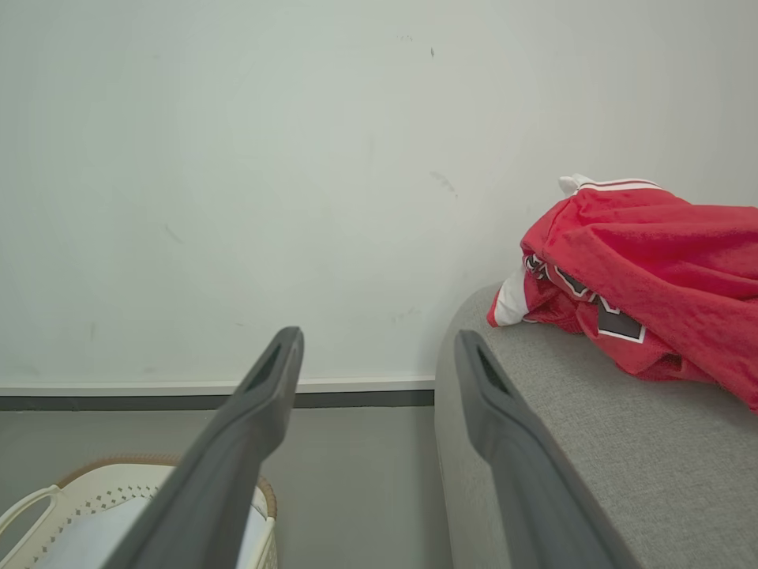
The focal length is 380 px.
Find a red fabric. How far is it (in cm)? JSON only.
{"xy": [705, 269], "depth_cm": 24.0}
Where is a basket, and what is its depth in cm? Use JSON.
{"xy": [119, 479], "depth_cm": 50.4}
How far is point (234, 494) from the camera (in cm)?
6.9
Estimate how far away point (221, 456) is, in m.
0.070
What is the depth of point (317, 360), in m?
0.722
